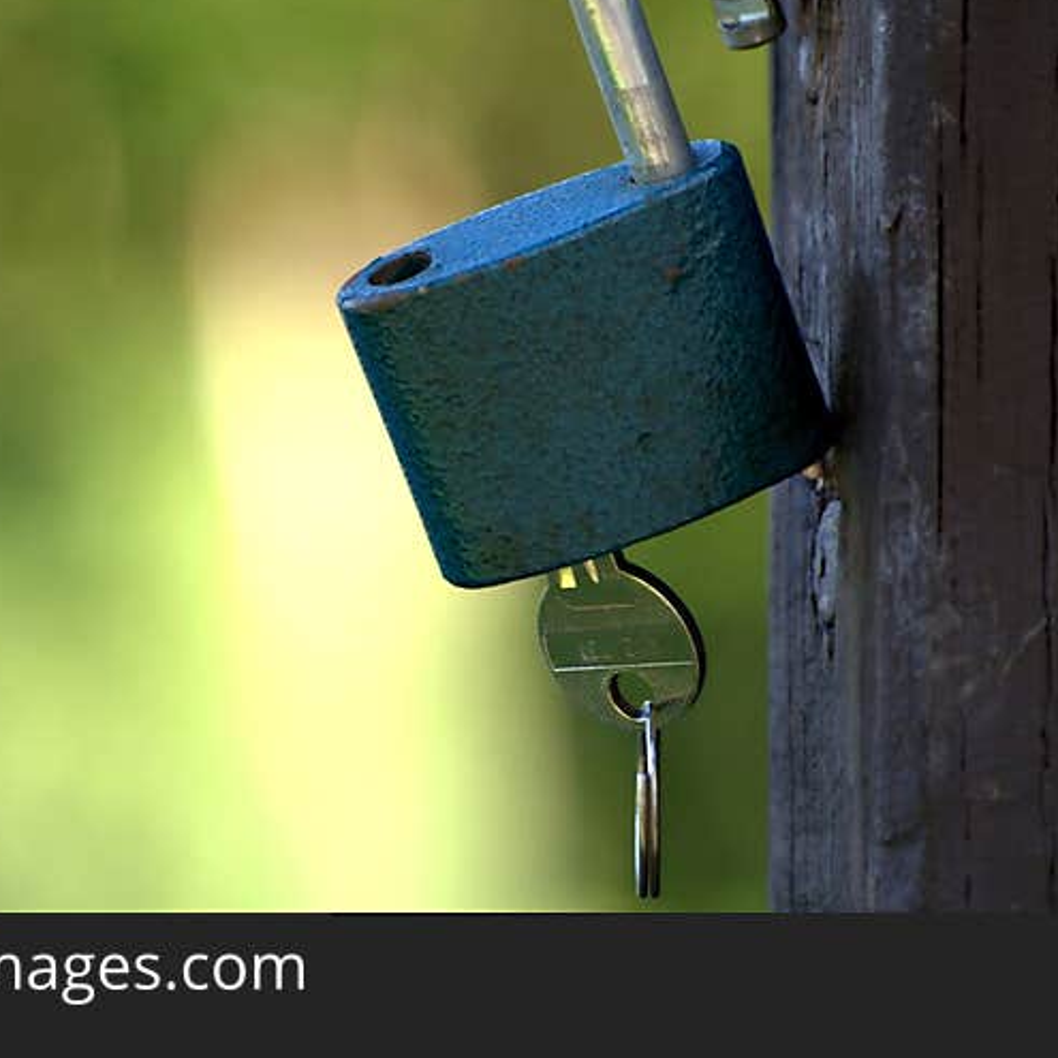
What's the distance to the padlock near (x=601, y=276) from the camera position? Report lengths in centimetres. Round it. 45 cm.
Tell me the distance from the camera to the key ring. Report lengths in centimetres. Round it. 48 cm.
